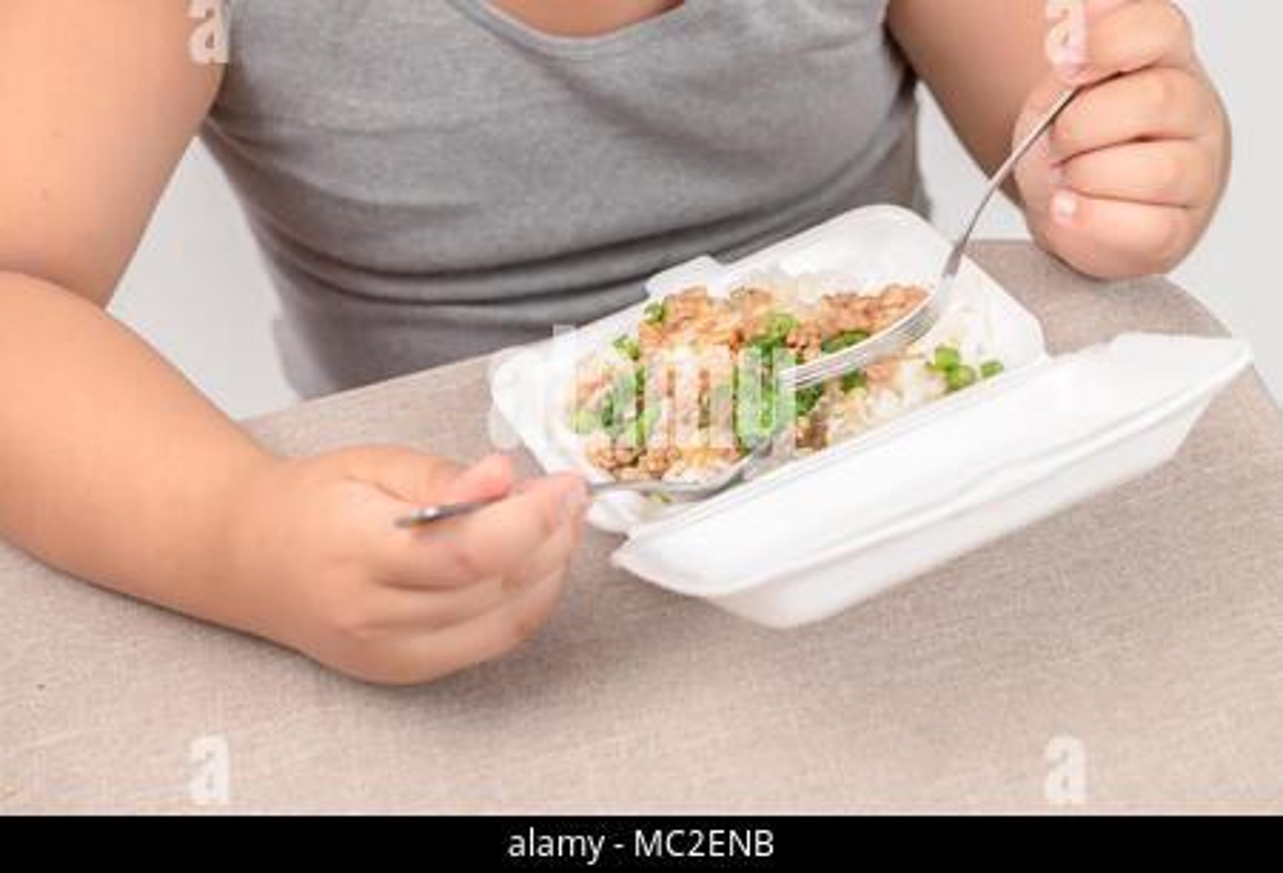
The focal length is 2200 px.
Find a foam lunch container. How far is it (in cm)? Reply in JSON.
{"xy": [890, 463], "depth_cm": 65.0}
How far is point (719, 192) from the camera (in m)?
0.883
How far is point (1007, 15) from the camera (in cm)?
84.2
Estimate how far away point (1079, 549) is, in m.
0.665
